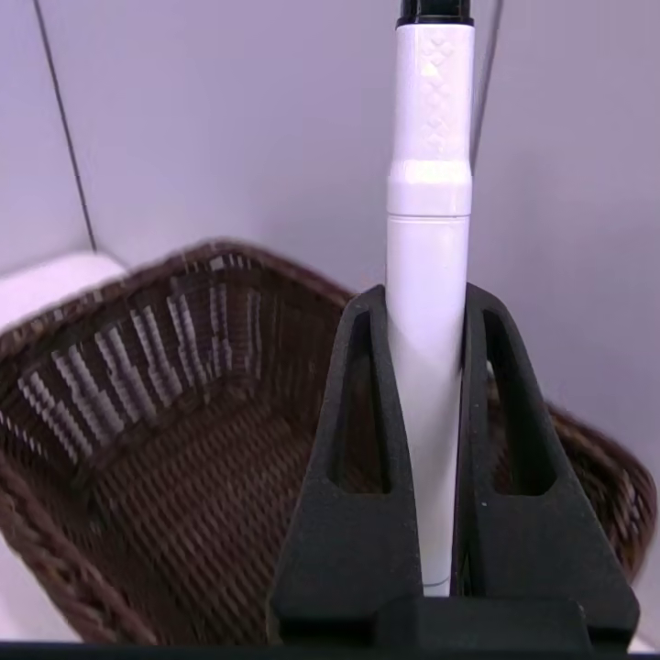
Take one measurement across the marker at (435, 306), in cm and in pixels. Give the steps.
True span: about 1.4 cm
Edges: (386, 305), (464, 308)
Span in the image = sqrt((464 - 386)^2 + (308 - 305)^2) = 78 px
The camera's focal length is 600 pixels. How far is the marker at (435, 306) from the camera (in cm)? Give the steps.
Distance = focal length * true span / span in the image = 600 * 1.4 / 78 = 10.8 cm
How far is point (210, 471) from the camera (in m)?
0.35
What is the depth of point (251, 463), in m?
0.36
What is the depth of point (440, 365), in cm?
10.9
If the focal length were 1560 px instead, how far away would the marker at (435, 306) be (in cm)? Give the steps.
Distance = focal length * true span / span in the image = 1560 * 1.4 / 78 = 28.0 cm
